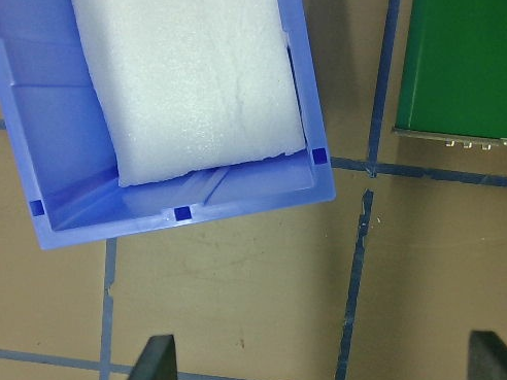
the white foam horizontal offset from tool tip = 10.1 cm to the left
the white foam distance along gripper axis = 25.5 cm
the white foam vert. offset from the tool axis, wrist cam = 17.0 cm up
